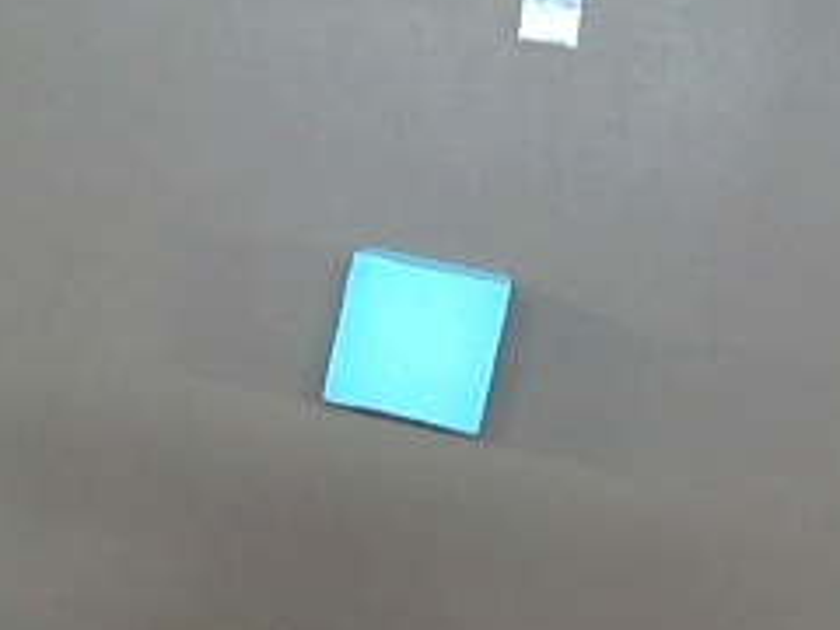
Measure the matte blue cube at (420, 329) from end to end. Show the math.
Physical size ≈ 6.1 cm
Opposite edges: (402, 417), (434, 263)
Size in the image = sqrt((434 - 402)^2 + (417 - 263)^2) = 157 px
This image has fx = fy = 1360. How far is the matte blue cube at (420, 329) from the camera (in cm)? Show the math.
Depth = focal length * physical size / size in the image = 1360 * 6.1 / 157 = 52.8 cm
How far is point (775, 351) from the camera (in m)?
0.572
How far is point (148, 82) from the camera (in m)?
0.563
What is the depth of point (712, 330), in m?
0.572
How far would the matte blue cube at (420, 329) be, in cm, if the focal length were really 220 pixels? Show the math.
Depth = focal length * physical size / size in the image = 220 * 6.1 / 157 = 8.5 cm
